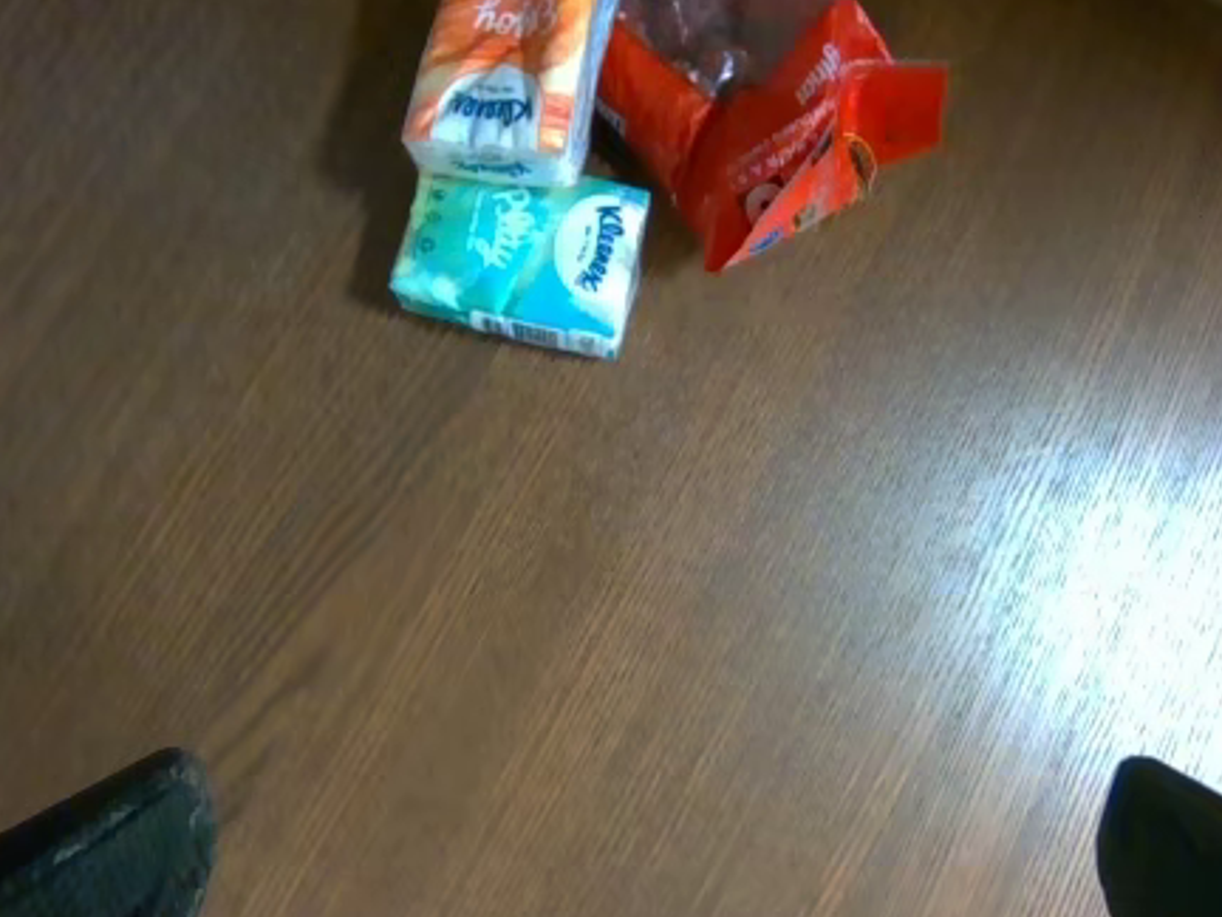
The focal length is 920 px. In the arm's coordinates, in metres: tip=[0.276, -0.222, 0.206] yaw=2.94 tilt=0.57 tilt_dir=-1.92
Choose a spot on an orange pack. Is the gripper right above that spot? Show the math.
Orange pack: pixel (513, 60)
Going straight down, the gripper lands at: (591, 657)
Offset right in the image ≈ -0.027 m
Offset up in the image ≈ 0.178 m
Image right, in the arm's axes = (cos(yaw), sin(yaw)) = (cos(2.94), sin(2.94)) = (-0.980, 0.200)
Image up, in the arm's axes = (-sin(yaw), cos(yaw)) = (-0.200, -0.980)
Move = offset right * image right + offset up * image up = -0.027 * (-0.980, 0.200) + 0.178 * (-0.200, -0.980) = (-0.009, -0.180) m
New position = tip + move = (0.276, -0.222) + (-0.009, -0.180) = (0.267, -0.402) m
Length of the move = sqrt((-0.009)^2 + (-0.180)^2) = 0.180 m
Lined up (within 0.02 m)? 0.180 >= 0.02, so no
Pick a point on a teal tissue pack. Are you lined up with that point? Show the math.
Teal tissue pack: pixel (521, 256)
Going straight down, the gripper lands at: (591, 657)
Offset right in the image ≈ -0.025 m
Offset up in the image ≈ 0.127 m
Image right, in the arm's axes = (cos(yaw), sin(yaw)) = (cos(2.94), sin(2.94)) = (-0.980, 0.200)
Image up, in the arm's axes = (-sin(yaw), cos(yaw)) = (-0.200, -0.980)
Move = offset right * image right + offset up * image up = -0.025 * (-0.980, 0.200) + 0.127 * (-0.200, -0.980) = (-0.001, -0.129) m
New position = tip + move = (0.276, -0.222) + (-0.001, -0.129) = (0.275, -0.351) m
Length of the move = sqrt((-0.001)^2 + (-0.129)^2) = 0.129 m
Lined up (within 0.02 m)? 0.129 >= 0.02, so no
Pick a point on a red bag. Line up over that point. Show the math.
Red bag: pixel (759, 103)
Going straight down, the gripper lands at: (591, 657)
Offset right in the image ≈ 0.048 m
Offset up in the image ≈ 0.173 m
Image right, in the arm's axes = (cos(yaw), sin(yaw)) = (cos(2.94), sin(2.94)) = (-0.980, 0.200)
Image up, in the arm's axes = (-sin(yaw), cos(yaw)) = (-0.200, -0.980)
Move = offset right * image right + offset up * image up = 0.048 * (-0.980, 0.200) + 0.173 * (-0.200, -0.980) = (-0.082, -0.160) m
New position = tip + move = (0.276, -0.222) + (-0.082, -0.160) = (0.194, -0.382) m
Length of the move = sqrt((-0.082)^2 + (-0.160)^2) = 0.180 m
Lined up already (within 0.02 m)? 0.180 >= 0.02, so no
